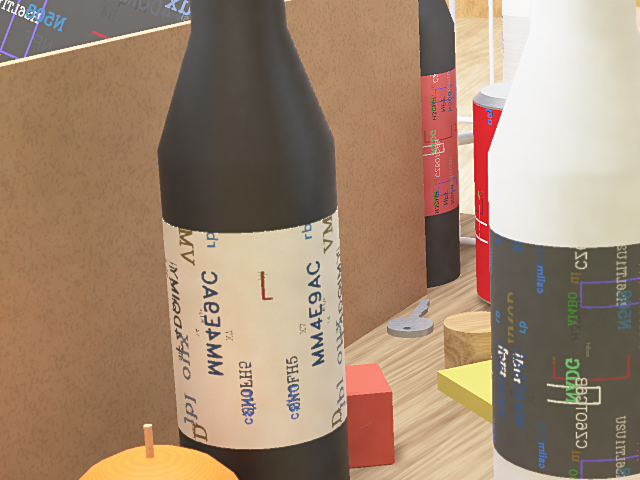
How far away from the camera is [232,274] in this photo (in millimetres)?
488

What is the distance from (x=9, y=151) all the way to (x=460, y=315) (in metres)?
0.265

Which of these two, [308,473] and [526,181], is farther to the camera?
[308,473]

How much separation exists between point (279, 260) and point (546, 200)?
0.302 feet

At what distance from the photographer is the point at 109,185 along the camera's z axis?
0.545 metres

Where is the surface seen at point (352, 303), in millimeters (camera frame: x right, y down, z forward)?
(16, 31, 722)

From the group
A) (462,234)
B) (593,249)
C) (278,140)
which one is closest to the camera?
(593,249)

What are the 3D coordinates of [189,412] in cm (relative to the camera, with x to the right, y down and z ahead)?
(-4.5, 5.9, 51.2)

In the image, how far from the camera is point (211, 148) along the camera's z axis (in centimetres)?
48.0

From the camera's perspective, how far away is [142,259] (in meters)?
0.567

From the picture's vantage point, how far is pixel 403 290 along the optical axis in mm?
771

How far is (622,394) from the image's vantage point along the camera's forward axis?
18.13 inches

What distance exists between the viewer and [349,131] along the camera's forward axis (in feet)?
2.311

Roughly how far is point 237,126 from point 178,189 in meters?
0.030

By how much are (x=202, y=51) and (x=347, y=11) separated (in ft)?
0.716

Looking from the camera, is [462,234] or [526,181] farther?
[462,234]

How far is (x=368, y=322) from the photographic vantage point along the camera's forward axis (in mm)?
739
